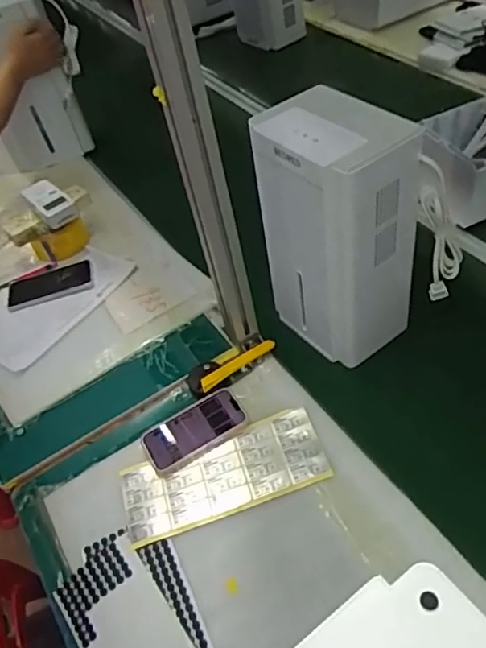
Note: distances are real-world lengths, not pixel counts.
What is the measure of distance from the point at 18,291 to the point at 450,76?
1.181 meters

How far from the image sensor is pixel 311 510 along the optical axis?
0.733 m

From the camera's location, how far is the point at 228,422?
0.831m

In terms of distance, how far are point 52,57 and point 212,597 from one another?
1107mm

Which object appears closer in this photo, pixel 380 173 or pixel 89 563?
pixel 380 173

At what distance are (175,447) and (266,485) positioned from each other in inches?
5.71

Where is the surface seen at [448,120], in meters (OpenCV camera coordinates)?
(0.405, -0.401, 1.118)

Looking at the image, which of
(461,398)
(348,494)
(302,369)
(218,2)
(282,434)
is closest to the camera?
(348,494)

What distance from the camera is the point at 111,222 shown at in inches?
48.99

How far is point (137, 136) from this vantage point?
140.8cm

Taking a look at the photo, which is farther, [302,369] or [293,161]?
[302,369]

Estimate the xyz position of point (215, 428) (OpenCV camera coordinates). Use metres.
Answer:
(-0.039, 0.149, 0.827)

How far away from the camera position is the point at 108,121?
140.3 cm

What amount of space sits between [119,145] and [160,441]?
0.863 metres

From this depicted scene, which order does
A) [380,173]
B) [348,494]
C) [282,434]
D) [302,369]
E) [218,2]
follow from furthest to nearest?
[218,2], [302,369], [282,434], [348,494], [380,173]

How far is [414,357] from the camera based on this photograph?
0.978m

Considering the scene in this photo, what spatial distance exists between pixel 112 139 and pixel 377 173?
0.937 m

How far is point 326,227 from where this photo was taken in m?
0.719

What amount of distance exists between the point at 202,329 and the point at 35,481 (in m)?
0.344

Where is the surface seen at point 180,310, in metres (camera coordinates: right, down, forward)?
(-0.108, -0.024, 1.015)

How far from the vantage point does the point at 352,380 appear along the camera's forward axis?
1.010 m

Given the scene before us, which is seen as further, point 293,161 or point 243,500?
point 243,500

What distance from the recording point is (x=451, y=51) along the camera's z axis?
4.861 ft
